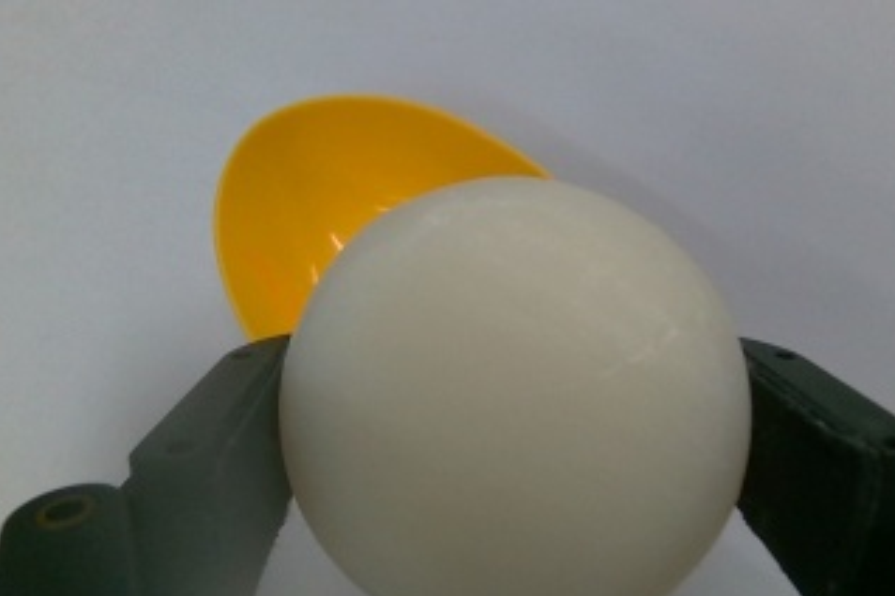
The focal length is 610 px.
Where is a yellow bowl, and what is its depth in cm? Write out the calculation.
Location: (341, 156)
Edge pixels: (218, 260), (452, 119)
Apparent size = sqrt((452 - 218)^2 + (260 - 119)^2) = 273 px
Actual size ≈ 6.4 cm
Depth = focal length * actual size / apparent size = 610 * 6.4 / 273 = 14.3 cm
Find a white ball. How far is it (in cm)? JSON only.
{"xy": [516, 409], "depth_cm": 6.6}
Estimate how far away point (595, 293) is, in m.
0.067
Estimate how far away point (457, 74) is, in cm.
20.8
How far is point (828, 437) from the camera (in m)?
0.070
